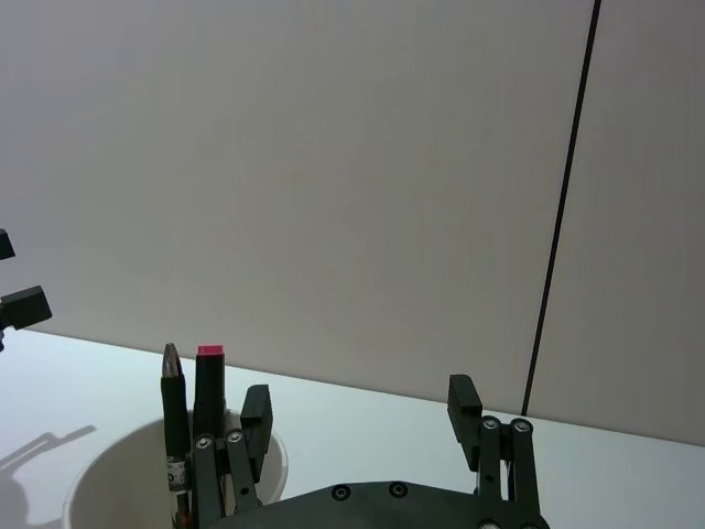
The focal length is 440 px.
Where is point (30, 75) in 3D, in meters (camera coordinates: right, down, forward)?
(-0.301, -0.179, 0.406)

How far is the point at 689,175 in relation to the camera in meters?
0.29

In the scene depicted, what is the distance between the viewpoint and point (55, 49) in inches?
15.29

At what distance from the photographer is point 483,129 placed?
319mm

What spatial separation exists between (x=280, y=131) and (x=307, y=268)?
125 millimetres

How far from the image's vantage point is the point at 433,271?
37.6cm

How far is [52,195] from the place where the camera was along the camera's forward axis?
45.5 cm

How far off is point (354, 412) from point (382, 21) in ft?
1.05

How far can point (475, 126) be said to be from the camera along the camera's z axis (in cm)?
32.0

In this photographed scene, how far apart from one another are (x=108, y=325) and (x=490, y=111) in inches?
18.49

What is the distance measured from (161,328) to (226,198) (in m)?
0.19

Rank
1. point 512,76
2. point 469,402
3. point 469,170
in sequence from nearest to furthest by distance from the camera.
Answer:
point 469,402 < point 512,76 < point 469,170

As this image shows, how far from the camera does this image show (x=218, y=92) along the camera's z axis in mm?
363

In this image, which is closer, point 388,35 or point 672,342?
point 388,35

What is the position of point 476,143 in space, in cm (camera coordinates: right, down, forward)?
(9.5, -9.1, 32.4)

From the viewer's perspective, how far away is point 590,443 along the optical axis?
35.7 centimetres

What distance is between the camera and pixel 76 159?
16.90 inches

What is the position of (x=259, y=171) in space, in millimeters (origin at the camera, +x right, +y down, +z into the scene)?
(-79, -82, 382)

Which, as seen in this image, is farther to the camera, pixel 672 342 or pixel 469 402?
pixel 672 342

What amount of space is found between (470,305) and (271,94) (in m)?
0.24

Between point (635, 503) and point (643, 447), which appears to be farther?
point (643, 447)

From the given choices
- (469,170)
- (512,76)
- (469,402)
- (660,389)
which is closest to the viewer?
(469,402)

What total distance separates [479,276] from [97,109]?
14.94 inches
